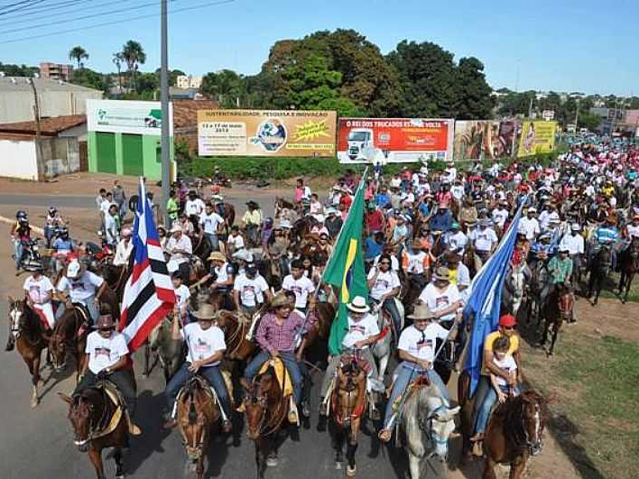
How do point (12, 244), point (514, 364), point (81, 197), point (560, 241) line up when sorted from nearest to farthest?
point (514, 364) < point (560, 241) < point (12, 244) < point (81, 197)

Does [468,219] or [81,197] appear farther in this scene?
[81,197]

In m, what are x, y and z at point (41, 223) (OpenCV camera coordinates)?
(-10.81, -0.63, 22.72)

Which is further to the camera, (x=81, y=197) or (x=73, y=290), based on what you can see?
(x=81, y=197)

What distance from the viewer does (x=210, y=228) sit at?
15621mm

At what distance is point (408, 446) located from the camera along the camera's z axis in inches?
279

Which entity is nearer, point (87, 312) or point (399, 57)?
point (87, 312)

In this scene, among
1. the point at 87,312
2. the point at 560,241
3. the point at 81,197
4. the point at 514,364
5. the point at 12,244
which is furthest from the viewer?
the point at 81,197

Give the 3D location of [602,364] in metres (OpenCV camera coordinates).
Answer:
(5.69, 2.52, 11.74)

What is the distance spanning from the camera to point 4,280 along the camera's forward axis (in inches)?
627

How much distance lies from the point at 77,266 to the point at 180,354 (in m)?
2.46

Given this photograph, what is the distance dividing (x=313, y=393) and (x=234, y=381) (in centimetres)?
139

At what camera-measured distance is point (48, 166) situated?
114 ft

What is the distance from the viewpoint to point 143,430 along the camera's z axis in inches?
340

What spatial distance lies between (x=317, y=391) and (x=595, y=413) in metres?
4.67

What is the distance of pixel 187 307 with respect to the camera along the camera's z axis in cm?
988

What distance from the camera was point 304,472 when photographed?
7789mm

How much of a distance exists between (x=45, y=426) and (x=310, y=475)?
4087 millimetres

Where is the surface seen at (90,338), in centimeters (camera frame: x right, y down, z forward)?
(-295, 128, 753)

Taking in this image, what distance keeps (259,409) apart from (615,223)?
14.2 m

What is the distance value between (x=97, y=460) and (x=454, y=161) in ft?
116

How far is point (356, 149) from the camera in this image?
3566 cm

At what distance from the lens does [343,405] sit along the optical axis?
6.95 metres
